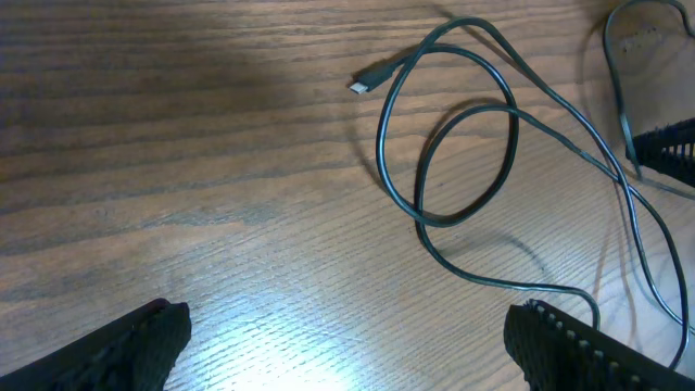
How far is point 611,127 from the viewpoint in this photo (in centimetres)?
32.8

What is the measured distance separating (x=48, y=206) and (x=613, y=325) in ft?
1.383

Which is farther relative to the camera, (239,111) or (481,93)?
(481,93)

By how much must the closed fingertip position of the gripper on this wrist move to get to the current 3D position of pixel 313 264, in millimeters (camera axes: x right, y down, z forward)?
(-19, 4, 98)

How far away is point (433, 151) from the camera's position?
23.1 centimetres

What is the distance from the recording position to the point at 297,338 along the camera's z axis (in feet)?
0.618

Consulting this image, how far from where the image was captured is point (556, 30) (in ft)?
0.970

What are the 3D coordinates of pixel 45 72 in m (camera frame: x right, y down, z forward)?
(-0.126, -0.051, 0.144)

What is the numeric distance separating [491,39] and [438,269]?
17.4 cm

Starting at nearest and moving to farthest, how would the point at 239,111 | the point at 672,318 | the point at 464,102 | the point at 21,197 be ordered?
the point at 21,197
the point at 239,111
the point at 464,102
the point at 672,318

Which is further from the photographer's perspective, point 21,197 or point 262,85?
point 262,85

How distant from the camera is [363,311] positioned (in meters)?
0.207

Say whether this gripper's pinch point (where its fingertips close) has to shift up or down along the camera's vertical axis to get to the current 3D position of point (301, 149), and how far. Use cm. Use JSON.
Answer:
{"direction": "up", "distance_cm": 5.9}

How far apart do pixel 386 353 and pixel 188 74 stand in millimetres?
188

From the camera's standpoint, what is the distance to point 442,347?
0.760 ft

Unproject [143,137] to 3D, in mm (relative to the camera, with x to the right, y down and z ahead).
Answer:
(-94, -27, 159)

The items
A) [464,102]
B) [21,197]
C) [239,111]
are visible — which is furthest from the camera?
[464,102]

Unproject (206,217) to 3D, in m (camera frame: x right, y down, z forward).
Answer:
(-0.069, 0.011, 0.170)

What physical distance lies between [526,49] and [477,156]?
10.5cm

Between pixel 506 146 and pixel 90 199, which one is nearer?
pixel 90 199

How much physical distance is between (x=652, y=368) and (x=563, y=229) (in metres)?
0.262

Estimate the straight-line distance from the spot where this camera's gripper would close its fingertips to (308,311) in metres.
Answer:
0.103

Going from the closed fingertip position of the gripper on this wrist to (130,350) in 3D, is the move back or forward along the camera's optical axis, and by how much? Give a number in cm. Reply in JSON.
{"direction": "back", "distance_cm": 1.9}

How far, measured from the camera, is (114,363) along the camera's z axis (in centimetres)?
7.2

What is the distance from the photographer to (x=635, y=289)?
34.0 cm

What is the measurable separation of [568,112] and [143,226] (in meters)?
0.325

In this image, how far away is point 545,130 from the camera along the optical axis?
28.3 cm
